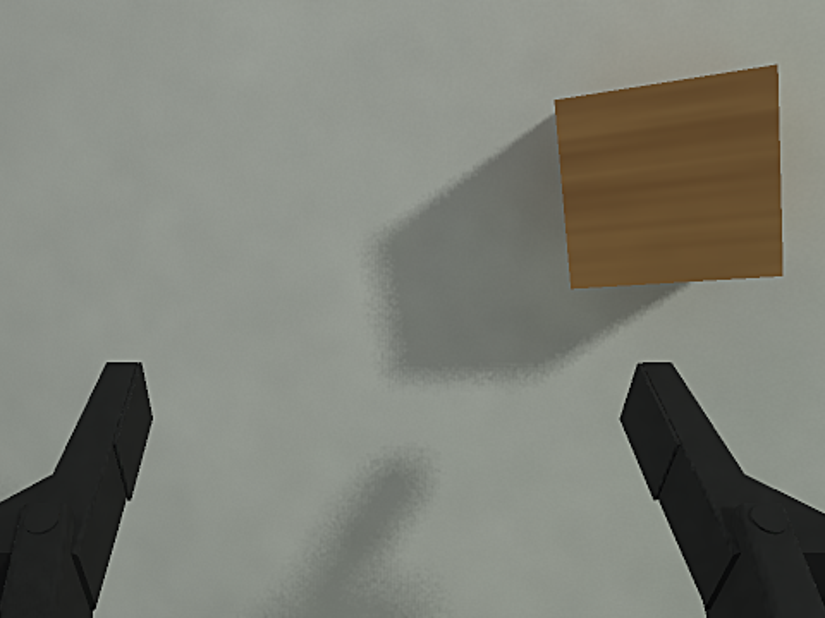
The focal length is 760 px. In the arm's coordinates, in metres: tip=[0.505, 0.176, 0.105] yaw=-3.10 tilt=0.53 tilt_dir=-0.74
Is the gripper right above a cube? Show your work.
Cube: at (672, 181)
Where the gripper would land: (468, 304)
Error right in the picture ≈ 0.045 m
Error up in the picture ≈ 0.038 m
Picture right, in the arm's axes = (cos(yaw), sin(yaw)) = (cos(-3.10), sin(-3.10)) = (-0.999, -0.042)
Picture up, in the arm's axes = (-sin(yaw), cos(yaw)) = (0.042, -0.999)
Move = error right * picture right + error up * picture up = 0.045 * (-0.999, -0.042) + 0.038 * (0.042, -0.999) = (-0.043, -0.040) m
Target = tip + move = (0.505, 0.176) + (-0.043, -0.040) = (0.462, 0.136) m
Distance to move = sqrt((-0.043)^2 + (-0.040)^2) = 0.059 m
Lined up (within 0.02 m)? 0.059 >= 0.02, so no
